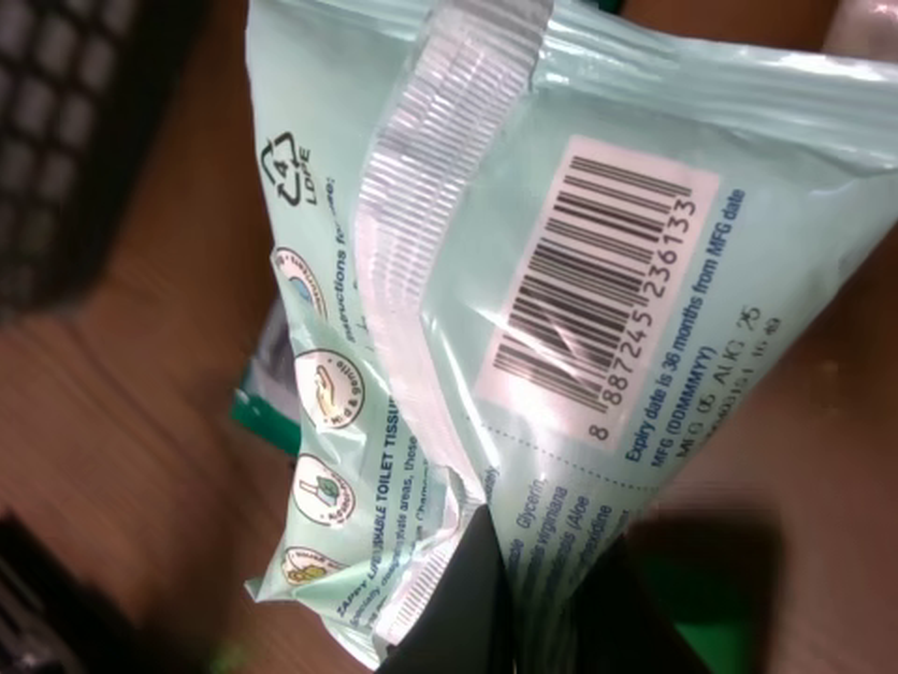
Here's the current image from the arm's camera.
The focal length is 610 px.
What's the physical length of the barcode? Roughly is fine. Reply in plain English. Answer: Maybe 29 millimetres.
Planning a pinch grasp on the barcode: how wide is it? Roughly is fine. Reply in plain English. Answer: Approximately 15 millimetres.
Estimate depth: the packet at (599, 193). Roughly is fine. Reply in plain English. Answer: I'd say 59 millimetres.
